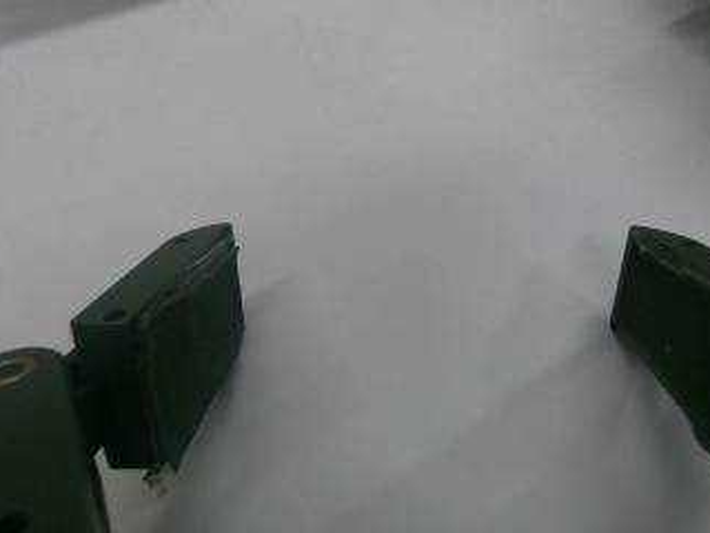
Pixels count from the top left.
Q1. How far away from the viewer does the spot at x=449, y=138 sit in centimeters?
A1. 13.3cm

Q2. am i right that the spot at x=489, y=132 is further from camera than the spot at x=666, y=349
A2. yes

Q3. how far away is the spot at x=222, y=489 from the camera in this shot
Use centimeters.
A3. 8.8cm

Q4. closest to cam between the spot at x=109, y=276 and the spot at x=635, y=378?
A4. the spot at x=635, y=378

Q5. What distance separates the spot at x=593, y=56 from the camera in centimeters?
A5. 15.1cm

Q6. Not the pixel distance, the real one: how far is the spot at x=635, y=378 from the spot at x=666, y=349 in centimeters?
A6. 2.2cm

